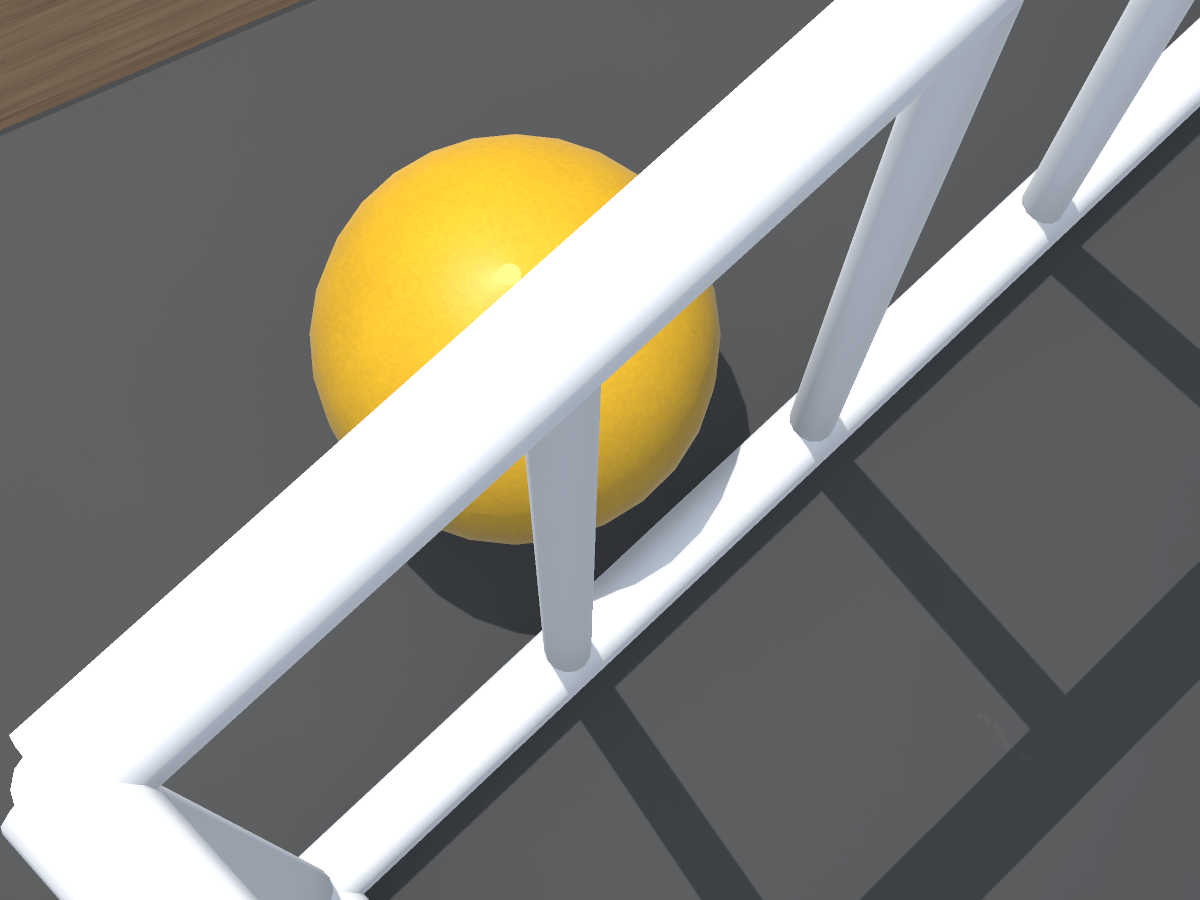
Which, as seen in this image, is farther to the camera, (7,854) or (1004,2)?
(7,854)

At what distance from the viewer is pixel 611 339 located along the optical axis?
6.77 inches

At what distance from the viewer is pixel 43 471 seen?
0.349 metres

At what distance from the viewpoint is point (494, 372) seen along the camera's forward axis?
169mm

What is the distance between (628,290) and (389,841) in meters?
0.171

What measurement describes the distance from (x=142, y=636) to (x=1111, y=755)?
211 mm

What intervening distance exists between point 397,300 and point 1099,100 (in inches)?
3.99

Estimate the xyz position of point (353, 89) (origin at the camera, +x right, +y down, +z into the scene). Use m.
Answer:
(-0.041, -0.061, 0.366)

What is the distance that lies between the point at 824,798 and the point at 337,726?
7.6 cm

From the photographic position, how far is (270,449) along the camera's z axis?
0.350 metres

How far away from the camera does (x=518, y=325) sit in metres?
0.170

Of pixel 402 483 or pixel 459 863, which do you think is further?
pixel 459 863

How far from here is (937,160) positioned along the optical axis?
22.6 cm

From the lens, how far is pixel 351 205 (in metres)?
0.361

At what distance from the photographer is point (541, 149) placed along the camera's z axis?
31.0 centimetres

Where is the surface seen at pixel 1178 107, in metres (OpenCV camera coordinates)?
(0.094, -0.056, 0.354)

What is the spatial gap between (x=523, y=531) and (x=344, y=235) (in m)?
0.050

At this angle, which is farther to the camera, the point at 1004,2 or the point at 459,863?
the point at 459,863

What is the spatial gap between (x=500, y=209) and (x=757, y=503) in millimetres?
68

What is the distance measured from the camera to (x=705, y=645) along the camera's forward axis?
34.3 centimetres

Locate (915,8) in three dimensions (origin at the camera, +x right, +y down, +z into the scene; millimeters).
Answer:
(26, -36, 177)
